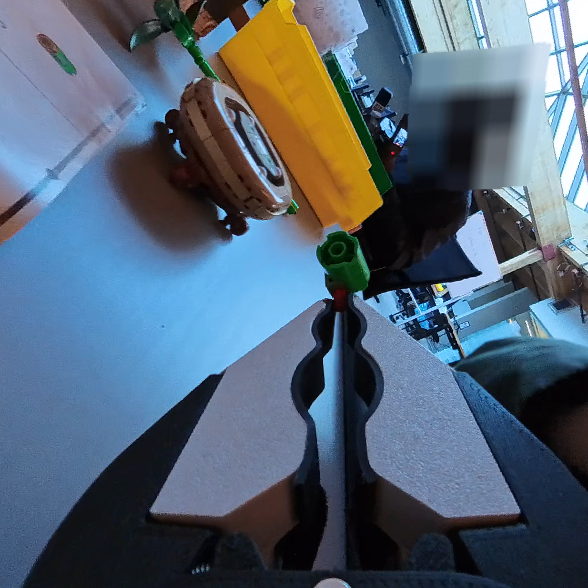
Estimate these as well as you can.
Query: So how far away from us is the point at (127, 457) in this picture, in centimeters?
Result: About 7.7 centimeters from the camera.
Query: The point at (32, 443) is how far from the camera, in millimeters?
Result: That's 126 millimeters.
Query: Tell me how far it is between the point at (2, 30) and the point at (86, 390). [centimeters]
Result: Looks like 17.2 centimeters.
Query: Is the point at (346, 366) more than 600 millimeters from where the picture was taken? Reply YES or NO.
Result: NO
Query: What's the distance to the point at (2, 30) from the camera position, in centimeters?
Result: Maybe 20.9 centimeters.
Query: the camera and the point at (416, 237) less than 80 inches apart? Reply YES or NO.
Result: YES
